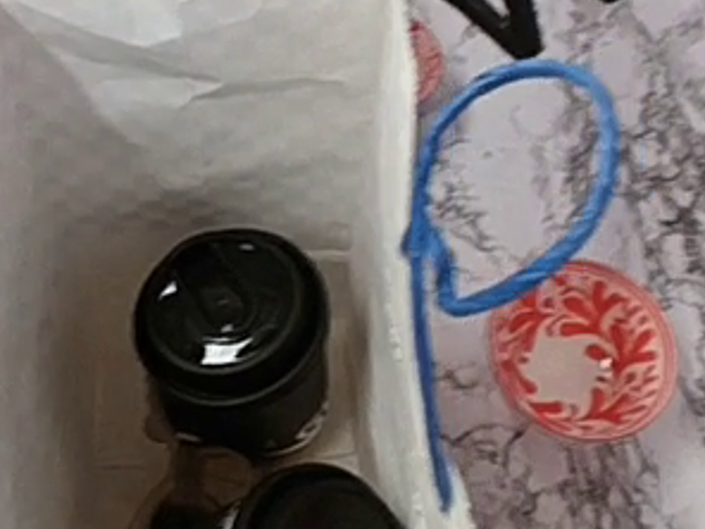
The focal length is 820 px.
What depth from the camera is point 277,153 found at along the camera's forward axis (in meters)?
0.345

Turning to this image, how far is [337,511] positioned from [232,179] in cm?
15.0

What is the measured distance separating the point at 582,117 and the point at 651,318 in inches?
8.27

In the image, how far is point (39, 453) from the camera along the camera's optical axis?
322 millimetres

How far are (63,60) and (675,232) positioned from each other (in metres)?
0.451

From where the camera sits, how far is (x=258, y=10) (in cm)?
26.9

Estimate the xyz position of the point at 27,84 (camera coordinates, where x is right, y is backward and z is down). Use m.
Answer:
(-0.123, -0.291, -0.069)

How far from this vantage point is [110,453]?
443 millimetres

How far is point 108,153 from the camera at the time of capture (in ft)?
1.105

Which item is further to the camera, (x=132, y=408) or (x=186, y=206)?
(x=132, y=408)

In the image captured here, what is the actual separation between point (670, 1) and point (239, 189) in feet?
1.784

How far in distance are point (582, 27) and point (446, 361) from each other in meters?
0.348

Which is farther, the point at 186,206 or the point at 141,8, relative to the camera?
the point at 186,206

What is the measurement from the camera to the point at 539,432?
1.594ft

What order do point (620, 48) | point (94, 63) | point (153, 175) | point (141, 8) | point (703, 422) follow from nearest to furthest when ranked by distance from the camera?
1. point (141, 8)
2. point (94, 63)
3. point (153, 175)
4. point (703, 422)
5. point (620, 48)

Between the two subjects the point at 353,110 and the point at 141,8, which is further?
the point at 353,110

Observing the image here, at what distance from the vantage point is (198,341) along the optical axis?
342mm

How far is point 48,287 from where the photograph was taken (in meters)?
0.343

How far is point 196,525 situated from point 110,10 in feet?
0.730

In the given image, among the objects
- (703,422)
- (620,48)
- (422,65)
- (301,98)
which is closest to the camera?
(301,98)

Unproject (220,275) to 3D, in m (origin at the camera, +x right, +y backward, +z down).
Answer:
(-0.058, -0.357, 0.005)

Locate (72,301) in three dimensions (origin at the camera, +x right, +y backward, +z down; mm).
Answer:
(-134, -379, 18)

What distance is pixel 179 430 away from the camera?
385 mm
